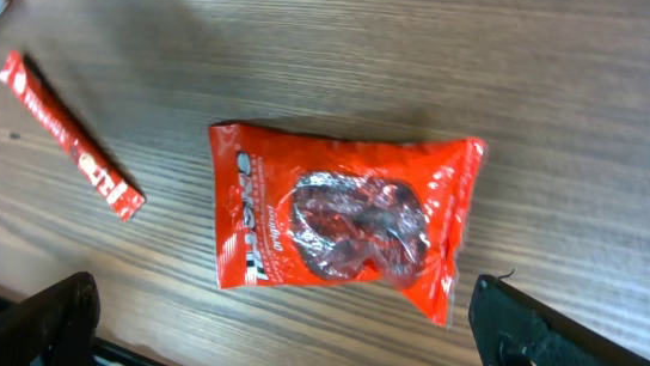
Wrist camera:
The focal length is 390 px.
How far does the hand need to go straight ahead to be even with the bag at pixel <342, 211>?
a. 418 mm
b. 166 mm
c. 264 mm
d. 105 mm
d
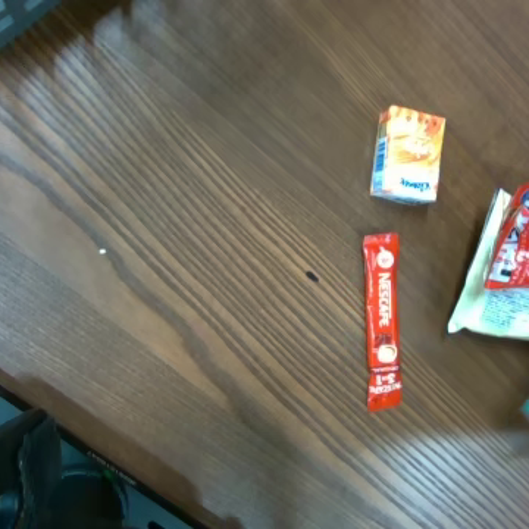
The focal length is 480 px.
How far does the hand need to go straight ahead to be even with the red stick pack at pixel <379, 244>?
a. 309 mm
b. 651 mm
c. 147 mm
a
